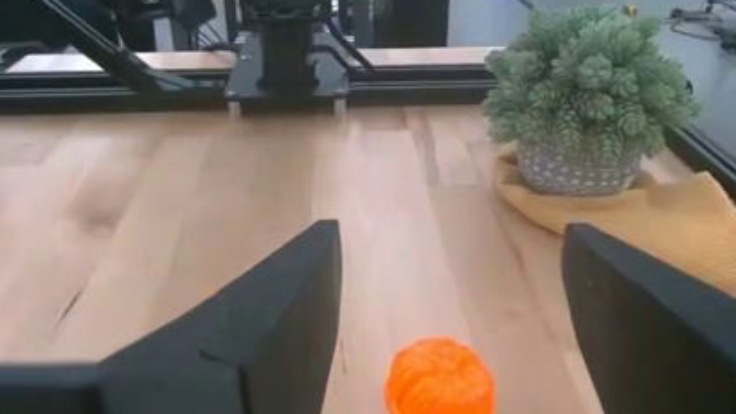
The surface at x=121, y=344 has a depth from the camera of thirteen inches.
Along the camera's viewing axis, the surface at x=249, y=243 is seventeen inches out.
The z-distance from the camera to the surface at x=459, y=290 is fifteen inches.
